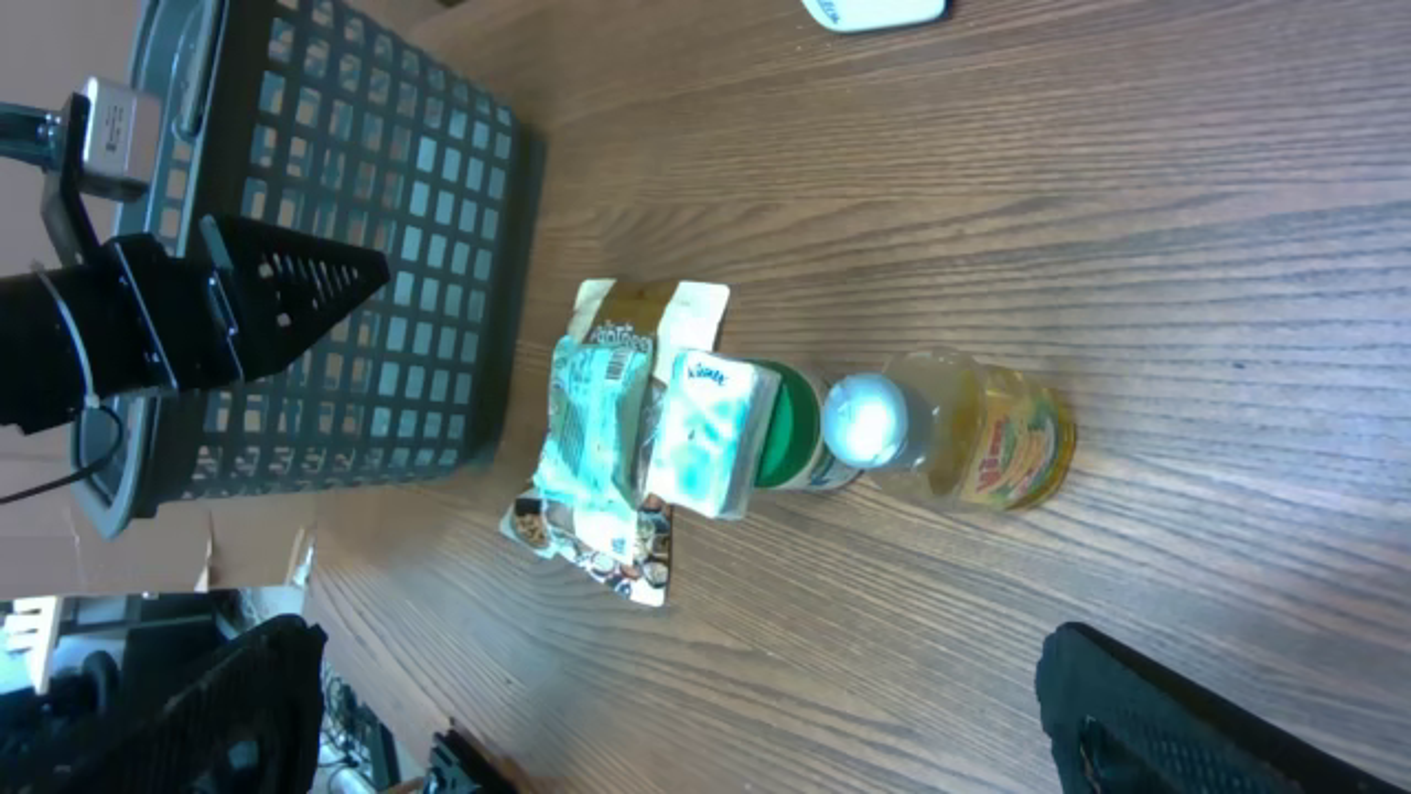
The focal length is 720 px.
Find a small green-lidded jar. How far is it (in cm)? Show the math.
Position in the image: (801, 466)
Endpoints: (804, 370), (807, 487)
Apparent size = sqrt((807 - 804)^2 + (487 - 370)^2) = 117 px
Physical size: about 6.1 cm
Distance = focal length * physical size / apparent size = 720 * 6.1 / 117 = 37.5 cm
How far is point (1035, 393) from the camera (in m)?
0.308
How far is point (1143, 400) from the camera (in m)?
0.319
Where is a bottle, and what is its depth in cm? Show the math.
Position in the image: (949, 426)
Endpoints: (924, 502), (972, 360)
Apparent size = sqrt((972 - 924)^2 + (502 - 360)^2) = 150 px
Physical size: about 5.5 cm
Distance = focal length * physical size / apparent size = 720 * 5.5 / 150 = 26.4 cm
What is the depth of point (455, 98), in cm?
58.2
